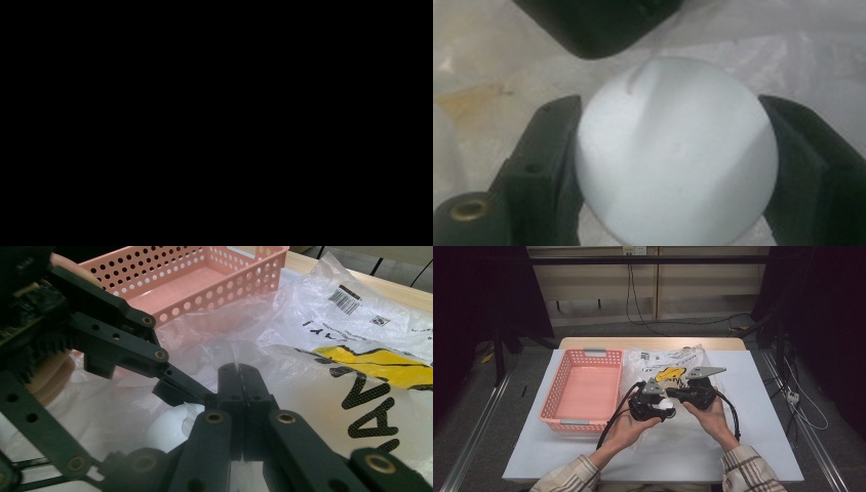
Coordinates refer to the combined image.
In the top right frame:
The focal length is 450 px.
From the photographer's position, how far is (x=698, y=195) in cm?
7.4

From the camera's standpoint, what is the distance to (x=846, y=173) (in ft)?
0.230

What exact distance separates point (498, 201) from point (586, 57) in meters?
0.034

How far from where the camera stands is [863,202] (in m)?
0.071

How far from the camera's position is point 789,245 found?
0.080 metres

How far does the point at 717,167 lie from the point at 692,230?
0.011 meters

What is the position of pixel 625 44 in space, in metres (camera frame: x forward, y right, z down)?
(0.086, -0.005, -0.015)

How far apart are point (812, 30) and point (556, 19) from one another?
214mm

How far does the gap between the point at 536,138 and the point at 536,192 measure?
1.4cm

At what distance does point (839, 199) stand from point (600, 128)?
0.040 metres

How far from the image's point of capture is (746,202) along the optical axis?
75 millimetres

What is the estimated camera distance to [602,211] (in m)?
0.076

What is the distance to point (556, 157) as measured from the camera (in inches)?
2.97

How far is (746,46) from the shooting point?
24.9cm

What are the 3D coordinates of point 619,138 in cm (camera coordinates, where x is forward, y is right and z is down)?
(7.7, -0.5, 0.3)

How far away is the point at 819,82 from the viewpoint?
0.242 meters

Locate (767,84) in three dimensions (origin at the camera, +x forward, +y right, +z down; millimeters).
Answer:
(237, 61, -20)

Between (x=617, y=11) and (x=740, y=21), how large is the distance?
7.45 inches
